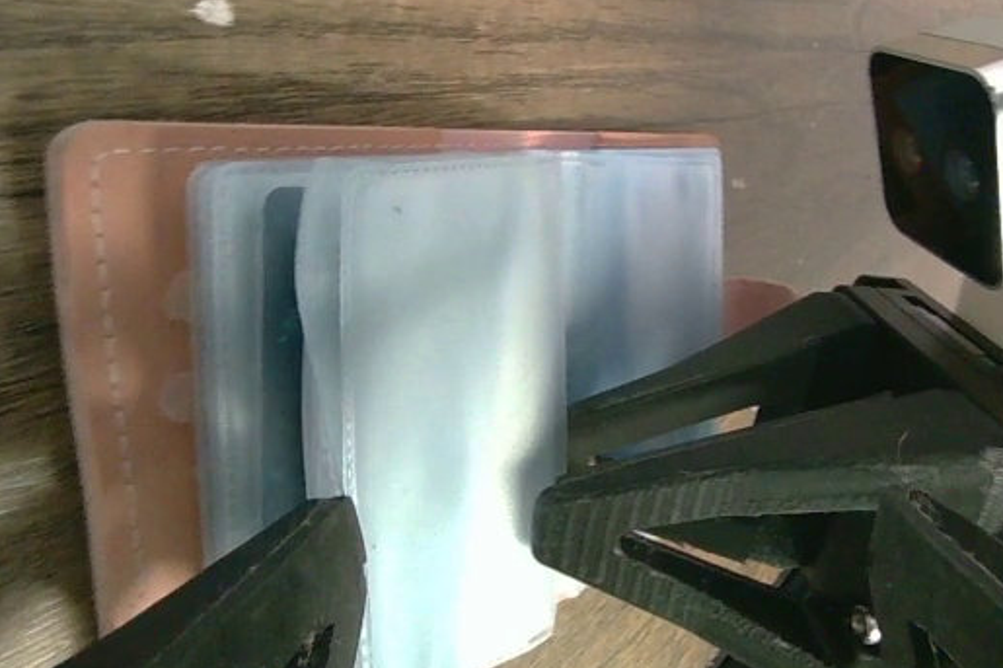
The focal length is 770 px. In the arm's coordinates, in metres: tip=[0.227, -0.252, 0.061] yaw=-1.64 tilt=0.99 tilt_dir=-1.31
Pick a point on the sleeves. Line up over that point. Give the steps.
Sleeves: at (446, 519)
Going straight down, the gripper lands at: (434, 475)
Gap right in the picture ≈ 0.003 m
Gap up in the picture ≈ -0.008 m
Picture right, in the arm's axes = (cos(yaw), sin(yaw)) = (cos(-1.64), sin(-1.64)) = (-0.069, -0.998)
Picture up, in the arm's axes = (-sin(yaw), cos(yaw)) = (0.998, -0.069)
Move = gap right * picture right + gap up * picture up = 0.003 * (-0.069, -0.998) + (-0.008) * (0.998, -0.069) = (-0.008, -0.002) m
Target = tip + move = (0.227, -0.252) + (-0.008, -0.002) = (0.219, -0.254) m
Distance to move = sqrt((-0.008)^2 + (-0.002)^2) = 0.008 m
Lined up already (within 0.02 m)? 0.008 < 0.02, so yes
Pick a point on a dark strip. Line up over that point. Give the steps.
Dark strip: at (281, 353)
Going straight down, the gripper lands at: (434, 475)
Gap right in the picture ≈ -0.018 m
Gap up in the picture ≈ 0.022 m
Picture right, in the arm's axes = (cos(yaw), sin(yaw)) = (cos(-1.64), sin(-1.64)) = (-0.069, -0.998)
Picture up, in the arm's axes = (-sin(yaw), cos(yaw)) = (0.998, -0.069)
Move = gap right * picture right + gap up * picture up = -0.018 * (-0.069, -0.998) + 0.022 * (0.998, -0.069) = (0.023, 0.016) m
Target = tip + move = (0.227, -0.252) + (0.023, 0.016) = (0.250, -0.236) m
Distance to move = sqrt(0.023^2 + 0.016^2) = 0.028 m
Lined up already (within 0.02 m)? 0.028 >= 0.02, so no
